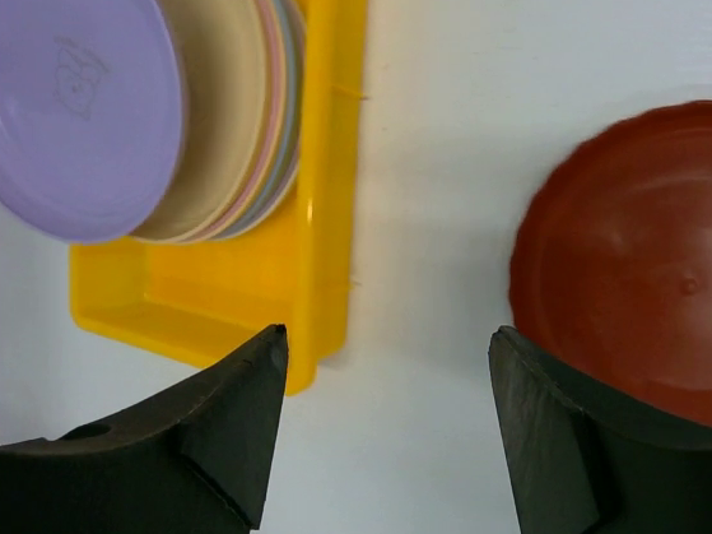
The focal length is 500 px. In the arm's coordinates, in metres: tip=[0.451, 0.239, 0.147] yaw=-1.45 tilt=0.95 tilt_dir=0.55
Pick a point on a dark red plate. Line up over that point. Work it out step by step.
Dark red plate: at (652, 265)
Spot straight below the gripper: (526, 293)
Offset right in the image ≈ 0.062 m
Offset up in the image ≈ 0.017 m
Image right, in the arm's axes = (cos(yaw), sin(yaw)) = (cos(-1.45), sin(-1.45)) = (0.121, -0.993)
Image up, in the arm's axes = (-sin(yaw), cos(yaw)) = (0.993, 0.121)
Move = offset right × image right + offset up × image up = 0.062 × (0.121, -0.993) + 0.017 × (0.993, 0.121) = (0.024, -0.060) m
New position = tip + move = (0.451, 0.239) + (0.024, -0.060) = (0.475, 0.179) m
Length of the move = √(0.024² + (-0.060)²) = 0.065 m
Already lined up (within 0.02 m)? 0.065 ≥ 0.02, so no
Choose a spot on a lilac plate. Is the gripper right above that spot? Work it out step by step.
Lilac plate: at (84, 102)
Spot straight below the gripper: (526, 293)
Offset right in the image ≈ -0.248 m
Offset up in the image ≈ 0.119 m
Image right, in the arm's axes = (cos(yaw), sin(yaw)) = (cos(-1.45), sin(-1.45)) = (0.121, -0.993)
Image up, in the arm's axes = (-sin(yaw), cos(yaw)) = (0.993, 0.121)
Move = offset right × image right + offset up × image up = -0.248 × (0.121, -0.993) + 0.119 × (0.993, 0.121) = (0.088, 0.261) m
New position = tip + move = (0.451, 0.239) + (0.088, 0.261) = (0.539, 0.500) m
Length of the move = √(0.088² + 0.261²) = 0.275 m
Lined up (within 0.02 m)? 0.275 ≥ 0.02, so no
